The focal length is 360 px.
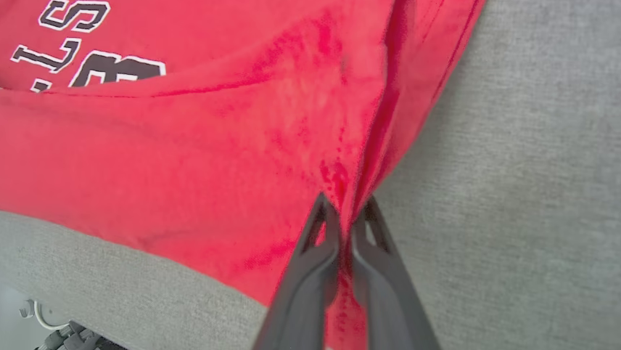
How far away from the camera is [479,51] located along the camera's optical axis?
151mm

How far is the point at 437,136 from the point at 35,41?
27.8cm

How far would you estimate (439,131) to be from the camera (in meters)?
0.15

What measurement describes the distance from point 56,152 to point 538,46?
24.8cm

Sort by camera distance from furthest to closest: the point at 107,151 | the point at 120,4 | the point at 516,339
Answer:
the point at 120,4, the point at 107,151, the point at 516,339

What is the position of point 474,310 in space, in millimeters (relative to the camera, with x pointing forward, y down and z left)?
(145, 58, -70)

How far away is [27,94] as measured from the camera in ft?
0.74

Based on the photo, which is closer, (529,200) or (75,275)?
(529,200)

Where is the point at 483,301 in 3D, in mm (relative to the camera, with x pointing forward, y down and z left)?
(144, 54, -73)

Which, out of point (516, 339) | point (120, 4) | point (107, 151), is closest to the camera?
point (516, 339)

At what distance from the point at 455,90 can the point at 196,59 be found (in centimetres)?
13.5

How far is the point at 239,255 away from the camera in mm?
180

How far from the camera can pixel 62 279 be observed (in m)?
0.26

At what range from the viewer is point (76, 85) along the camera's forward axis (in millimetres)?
227

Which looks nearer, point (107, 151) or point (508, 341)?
point (508, 341)

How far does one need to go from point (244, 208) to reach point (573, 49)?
0.16 metres

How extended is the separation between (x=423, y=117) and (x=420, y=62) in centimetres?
2.5

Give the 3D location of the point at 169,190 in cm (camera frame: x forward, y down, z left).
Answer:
(18.1, 0.8, 6.9)

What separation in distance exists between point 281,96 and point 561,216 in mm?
131

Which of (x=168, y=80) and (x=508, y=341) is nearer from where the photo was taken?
(x=508, y=341)

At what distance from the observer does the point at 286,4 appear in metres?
0.18

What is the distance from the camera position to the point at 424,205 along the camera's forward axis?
0.508 feet

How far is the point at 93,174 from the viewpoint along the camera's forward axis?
0.644 feet
